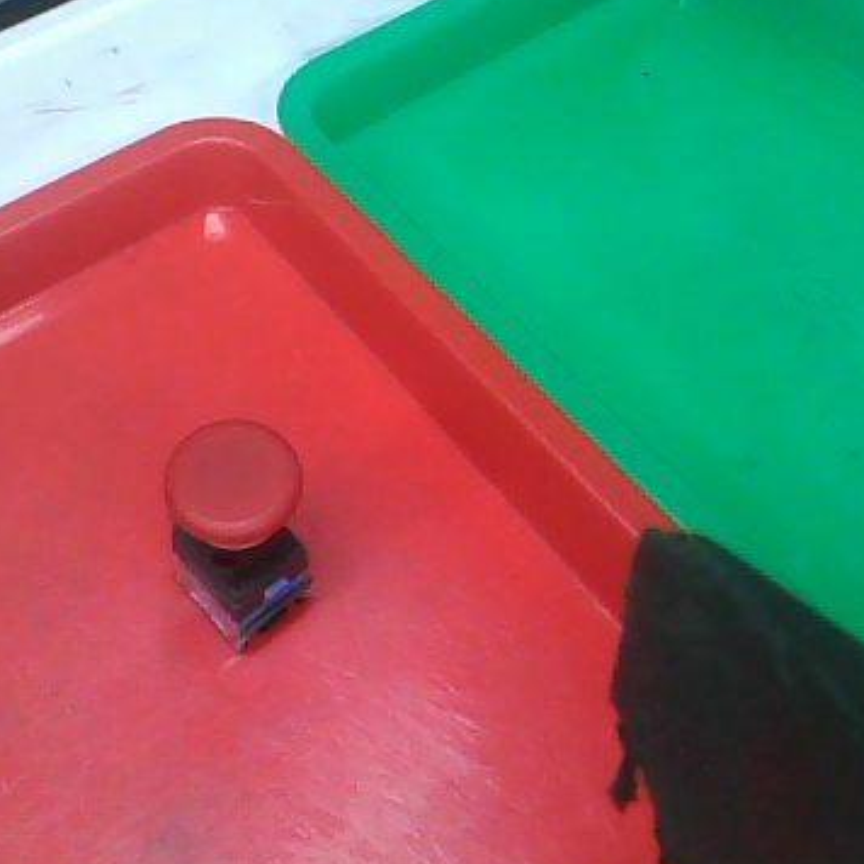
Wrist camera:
**Would the green tray @ (736, 200) appear on the left or right if this photo were shown unmirrored? Answer in JSON.**
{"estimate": "right"}

**Which way should the green tray @ (736, 200) slide to reach the farther side edge of the photo, left or right? Answer in JSON.**
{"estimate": "left"}

